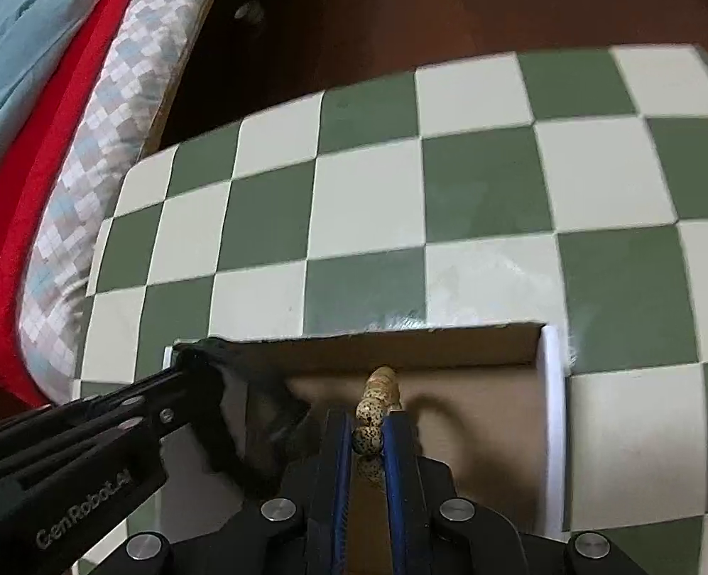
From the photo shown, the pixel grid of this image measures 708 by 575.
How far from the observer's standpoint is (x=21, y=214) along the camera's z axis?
408mm

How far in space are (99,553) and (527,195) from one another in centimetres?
40.8

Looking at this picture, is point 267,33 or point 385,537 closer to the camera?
point 385,537

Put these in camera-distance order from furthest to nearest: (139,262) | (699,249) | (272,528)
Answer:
(139,262) > (699,249) > (272,528)

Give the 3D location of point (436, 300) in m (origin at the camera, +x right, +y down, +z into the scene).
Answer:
(0.046, 0.007, 0.243)

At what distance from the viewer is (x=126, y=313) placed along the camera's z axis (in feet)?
1.11

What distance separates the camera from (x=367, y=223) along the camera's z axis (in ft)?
0.91

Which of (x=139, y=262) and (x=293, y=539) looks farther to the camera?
(x=139, y=262)

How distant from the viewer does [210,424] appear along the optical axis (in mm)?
170

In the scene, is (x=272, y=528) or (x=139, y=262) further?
(x=139, y=262)

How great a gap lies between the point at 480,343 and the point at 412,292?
0.241 feet

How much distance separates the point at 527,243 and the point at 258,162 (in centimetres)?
21.3

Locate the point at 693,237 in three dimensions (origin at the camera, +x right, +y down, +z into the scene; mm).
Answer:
(195, -32, 196)

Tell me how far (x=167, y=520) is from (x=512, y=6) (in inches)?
46.76

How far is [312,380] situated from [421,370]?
6.5 centimetres

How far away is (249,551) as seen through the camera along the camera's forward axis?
0.07 m

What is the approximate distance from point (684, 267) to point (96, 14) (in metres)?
0.91

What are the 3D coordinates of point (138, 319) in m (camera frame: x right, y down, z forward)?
(-0.178, 0.025, 0.329)

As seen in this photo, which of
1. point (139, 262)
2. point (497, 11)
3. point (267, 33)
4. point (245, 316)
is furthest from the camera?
point (267, 33)

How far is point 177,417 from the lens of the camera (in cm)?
14.6

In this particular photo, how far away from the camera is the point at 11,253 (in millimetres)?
387

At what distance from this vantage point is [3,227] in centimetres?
41.5

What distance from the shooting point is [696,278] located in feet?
0.62
